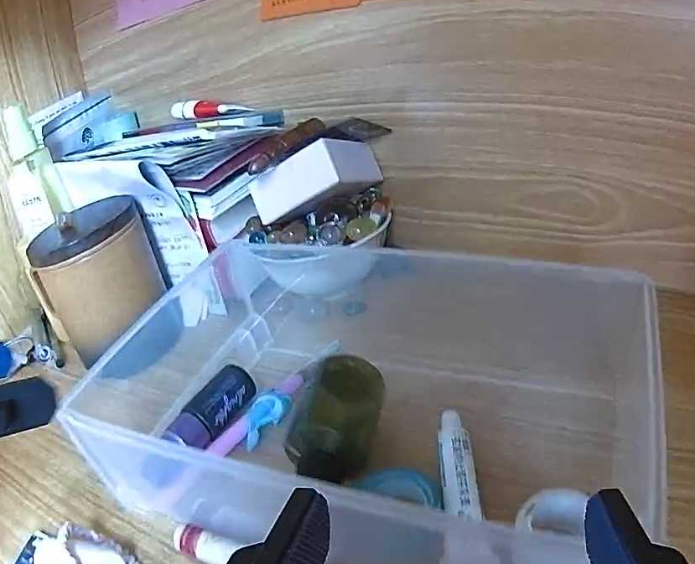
**Which of the spot at (52, 560) and the spot at (230, 11) is the camera farther from? Reply in plain English.**
Between the spot at (52, 560) and the spot at (230, 11), the greater distance from the camera belongs to the spot at (230, 11).

**Which of the spot at (488, 119) and the spot at (215, 479) is the camera farther from? Reply in plain English.**
Between the spot at (488, 119) and the spot at (215, 479), the greater distance from the camera belongs to the spot at (488, 119).

**Which of the spot at (147, 70) and the spot at (630, 322) is the camera farther from? Reply in plain English.**
Between the spot at (147, 70) and the spot at (630, 322), the greater distance from the camera belongs to the spot at (147, 70).

